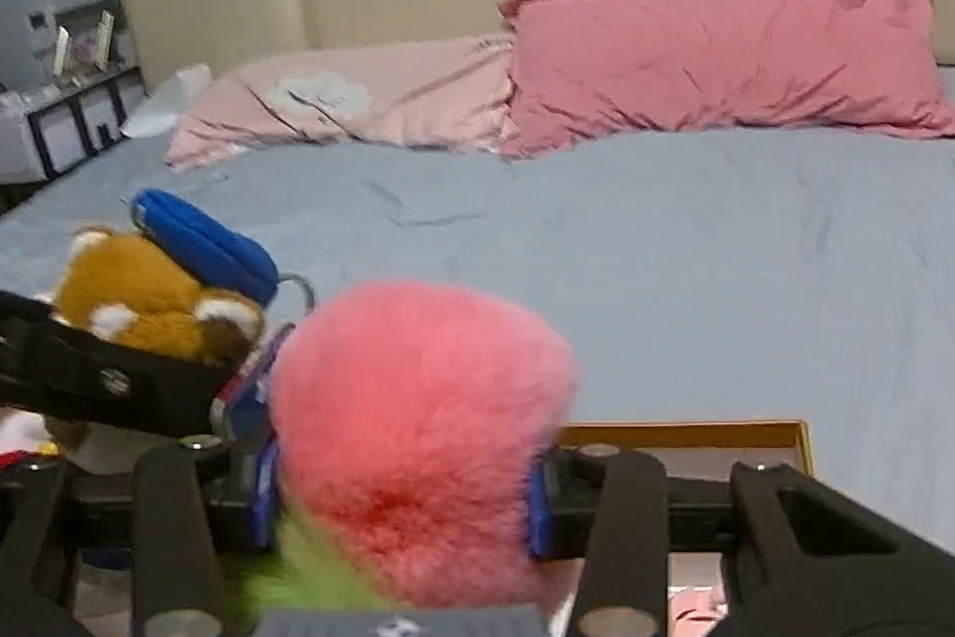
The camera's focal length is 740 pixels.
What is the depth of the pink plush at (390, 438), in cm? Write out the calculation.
True size ≈ 4.0 cm
Edges: (273, 418), (530, 462)
Size in the image = √((530 - 273)² + (462 - 418)²) = 261 px
Distance = focal length · true size / size in the image = 740 · 4.0 / 261 = 11.3 cm
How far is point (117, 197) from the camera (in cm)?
117.0
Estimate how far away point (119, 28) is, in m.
1.713
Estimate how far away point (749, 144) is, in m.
0.874
